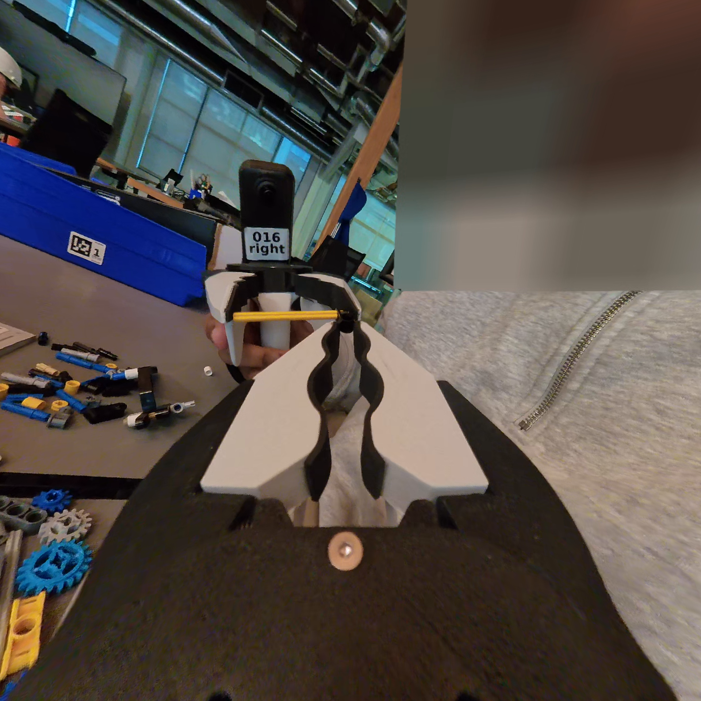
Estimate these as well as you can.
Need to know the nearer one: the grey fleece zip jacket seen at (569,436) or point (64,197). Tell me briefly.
I'd say the grey fleece zip jacket seen at (569,436).

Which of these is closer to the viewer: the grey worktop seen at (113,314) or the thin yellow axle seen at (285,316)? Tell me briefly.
The thin yellow axle is the nearer one.

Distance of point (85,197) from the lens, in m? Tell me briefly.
It's roughly 0.375m from the lens.

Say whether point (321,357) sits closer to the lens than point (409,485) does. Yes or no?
no

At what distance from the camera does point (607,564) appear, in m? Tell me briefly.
0.115m.

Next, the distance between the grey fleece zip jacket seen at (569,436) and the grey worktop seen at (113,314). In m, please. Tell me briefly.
Roughly 0.435m in a straight line.

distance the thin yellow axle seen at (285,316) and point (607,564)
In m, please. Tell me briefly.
Estimated: 0.169m.

